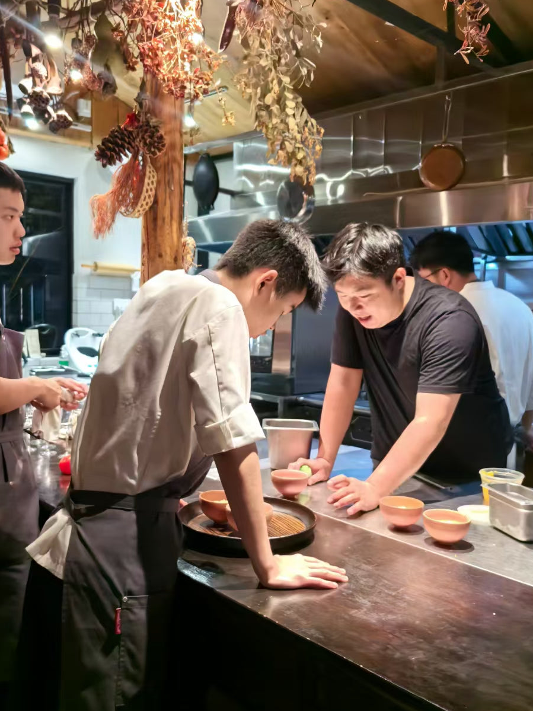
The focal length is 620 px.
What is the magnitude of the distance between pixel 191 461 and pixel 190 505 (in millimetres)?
374

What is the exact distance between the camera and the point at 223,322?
1305 mm

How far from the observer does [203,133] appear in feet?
19.8

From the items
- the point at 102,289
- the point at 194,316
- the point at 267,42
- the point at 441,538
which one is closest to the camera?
the point at 194,316

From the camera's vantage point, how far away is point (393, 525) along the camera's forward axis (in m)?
1.76

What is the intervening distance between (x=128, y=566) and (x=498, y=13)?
3805 millimetres

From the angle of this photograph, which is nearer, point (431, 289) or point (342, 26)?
point (431, 289)

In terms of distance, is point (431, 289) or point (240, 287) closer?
point (240, 287)

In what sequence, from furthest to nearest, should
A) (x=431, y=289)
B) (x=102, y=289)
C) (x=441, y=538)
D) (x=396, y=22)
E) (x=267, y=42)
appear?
(x=102, y=289), (x=396, y=22), (x=431, y=289), (x=267, y=42), (x=441, y=538)

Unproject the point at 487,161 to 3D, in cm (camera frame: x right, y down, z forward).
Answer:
(132, -116, 372)

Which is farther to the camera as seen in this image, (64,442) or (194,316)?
(64,442)

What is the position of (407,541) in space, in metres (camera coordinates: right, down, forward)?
(0.38, 0.50, 1.68)

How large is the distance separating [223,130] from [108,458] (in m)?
5.19

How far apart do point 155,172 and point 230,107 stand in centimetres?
372

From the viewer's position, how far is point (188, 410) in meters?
1.37

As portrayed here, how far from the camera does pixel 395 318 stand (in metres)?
2.38

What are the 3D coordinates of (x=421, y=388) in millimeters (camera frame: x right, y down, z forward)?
(530, 114, 2135)

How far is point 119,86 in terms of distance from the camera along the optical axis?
19.6 feet

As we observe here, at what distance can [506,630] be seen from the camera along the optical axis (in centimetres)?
122

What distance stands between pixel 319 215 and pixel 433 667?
146 inches

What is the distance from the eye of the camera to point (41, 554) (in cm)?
151

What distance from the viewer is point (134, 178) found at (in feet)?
7.71

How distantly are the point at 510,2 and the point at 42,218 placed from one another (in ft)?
15.1
